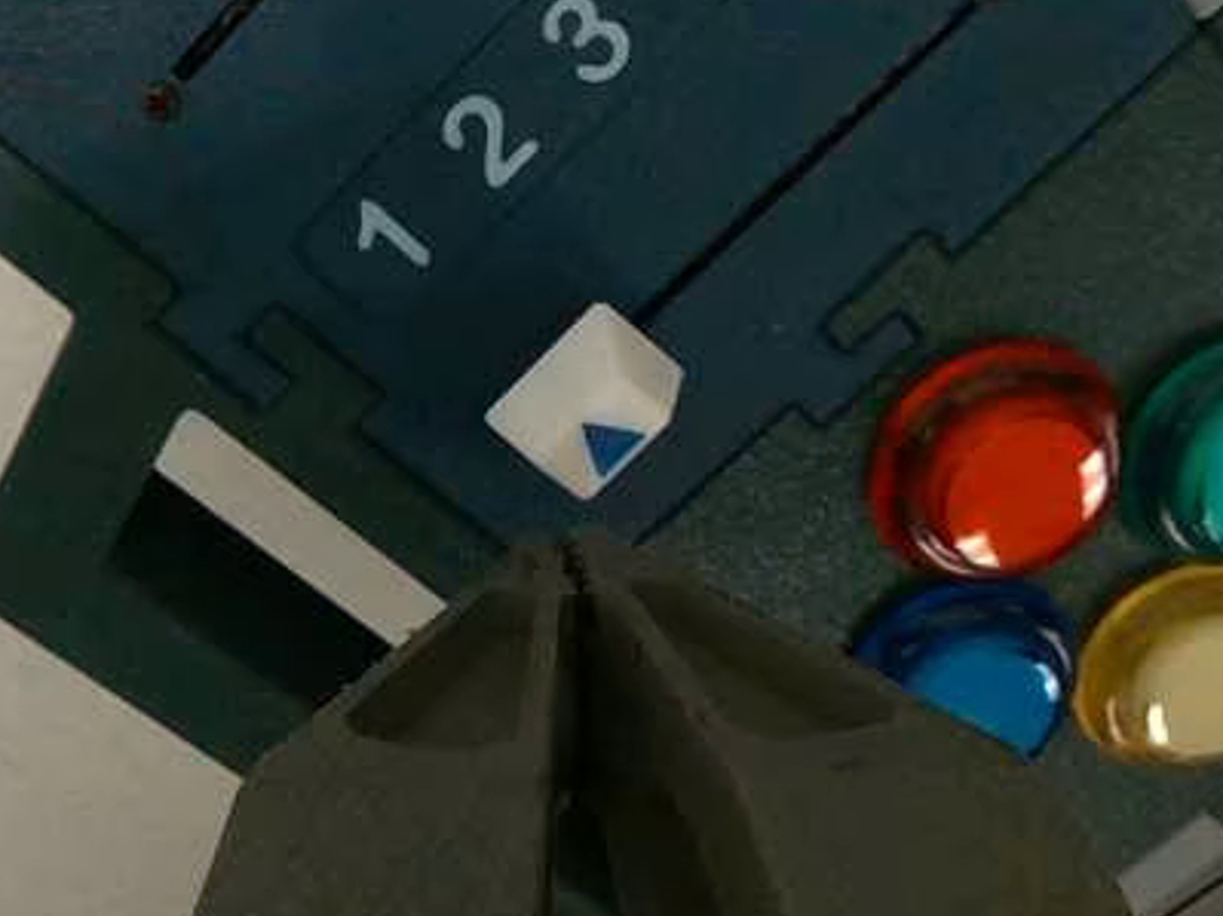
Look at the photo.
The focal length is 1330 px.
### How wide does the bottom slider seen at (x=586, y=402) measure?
My estimate is 1.9 centimeters.

